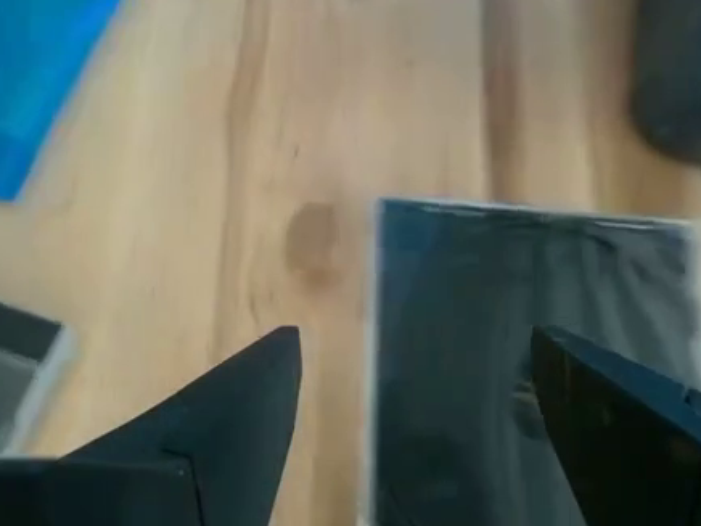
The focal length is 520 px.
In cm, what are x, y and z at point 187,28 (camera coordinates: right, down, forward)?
(-6.3, -9.1, 20.1)

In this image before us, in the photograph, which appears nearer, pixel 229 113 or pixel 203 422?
pixel 203 422

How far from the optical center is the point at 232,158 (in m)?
0.186

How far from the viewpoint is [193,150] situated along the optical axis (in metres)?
0.186

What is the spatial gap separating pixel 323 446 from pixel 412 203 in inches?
3.44

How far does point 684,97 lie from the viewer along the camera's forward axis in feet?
0.628

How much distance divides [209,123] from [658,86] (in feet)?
0.573

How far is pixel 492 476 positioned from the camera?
16.1 centimetres

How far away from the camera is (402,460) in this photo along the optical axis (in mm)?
160

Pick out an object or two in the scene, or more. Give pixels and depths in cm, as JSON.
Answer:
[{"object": "plain dark jewel case", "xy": [460, 351], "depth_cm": 17.2}]

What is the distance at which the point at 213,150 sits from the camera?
0.186 metres

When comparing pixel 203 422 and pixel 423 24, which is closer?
pixel 203 422

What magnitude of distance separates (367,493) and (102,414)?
0.270ft

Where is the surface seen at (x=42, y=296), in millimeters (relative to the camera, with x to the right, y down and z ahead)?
(-96, 11, 166)

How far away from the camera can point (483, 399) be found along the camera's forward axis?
16.8 centimetres

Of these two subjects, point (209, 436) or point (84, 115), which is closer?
point (209, 436)

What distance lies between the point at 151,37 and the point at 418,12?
0.106m

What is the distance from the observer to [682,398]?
69mm
